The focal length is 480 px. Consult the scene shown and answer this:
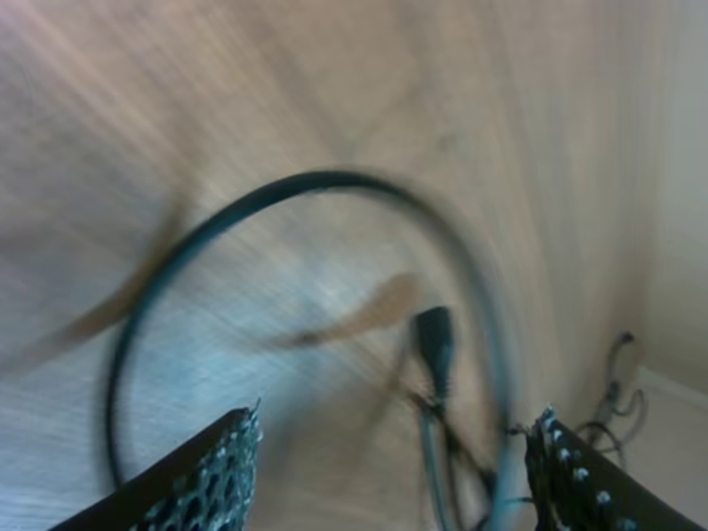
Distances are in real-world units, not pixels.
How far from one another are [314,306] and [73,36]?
11.4cm

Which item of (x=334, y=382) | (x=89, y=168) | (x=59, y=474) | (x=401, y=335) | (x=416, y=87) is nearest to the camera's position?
(x=89, y=168)

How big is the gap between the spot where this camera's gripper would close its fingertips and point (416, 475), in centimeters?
24.6

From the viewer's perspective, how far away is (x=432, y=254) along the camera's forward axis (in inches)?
9.37

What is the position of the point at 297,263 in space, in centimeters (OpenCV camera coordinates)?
(-2.0, -0.1, 17.7)

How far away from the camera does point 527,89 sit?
250 millimetres

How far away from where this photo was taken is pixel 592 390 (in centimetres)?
63.7

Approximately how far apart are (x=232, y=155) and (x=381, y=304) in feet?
0.341

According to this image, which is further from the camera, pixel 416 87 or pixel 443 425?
pixel 443 425

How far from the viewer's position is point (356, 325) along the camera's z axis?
0.702 ft

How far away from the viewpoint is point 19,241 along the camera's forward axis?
4.58 inches

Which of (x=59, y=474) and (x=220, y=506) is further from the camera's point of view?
(x=59, y=474)

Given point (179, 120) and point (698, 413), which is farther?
point (698, 413)

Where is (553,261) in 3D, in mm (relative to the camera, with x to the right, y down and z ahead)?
(157, -3, 362)

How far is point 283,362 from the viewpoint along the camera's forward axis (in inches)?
7.47

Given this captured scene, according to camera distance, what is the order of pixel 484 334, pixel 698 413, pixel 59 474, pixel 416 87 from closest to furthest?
pixel 59 474 < pixel 416 87 < pixel 484 334 < pixel 698 413

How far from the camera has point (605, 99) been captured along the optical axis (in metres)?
0.329

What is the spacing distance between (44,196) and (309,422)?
5.49 inches

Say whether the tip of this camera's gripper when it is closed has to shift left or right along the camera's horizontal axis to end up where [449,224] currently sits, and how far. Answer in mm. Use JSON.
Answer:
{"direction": "right", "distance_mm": 40}

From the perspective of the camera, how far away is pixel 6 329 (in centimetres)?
12.1

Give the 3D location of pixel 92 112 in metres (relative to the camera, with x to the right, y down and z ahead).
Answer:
(-0.061, -0.036, 0.117)

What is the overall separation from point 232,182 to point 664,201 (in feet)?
1.868

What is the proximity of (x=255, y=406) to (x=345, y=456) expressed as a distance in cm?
7.9

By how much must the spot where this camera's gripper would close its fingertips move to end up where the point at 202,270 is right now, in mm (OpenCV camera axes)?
(-54, -32, 57)

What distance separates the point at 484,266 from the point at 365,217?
115 mm

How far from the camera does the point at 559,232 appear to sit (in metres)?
0.352

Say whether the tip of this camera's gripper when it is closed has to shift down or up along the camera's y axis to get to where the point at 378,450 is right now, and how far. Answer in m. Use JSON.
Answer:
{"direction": "down", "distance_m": 0.069}
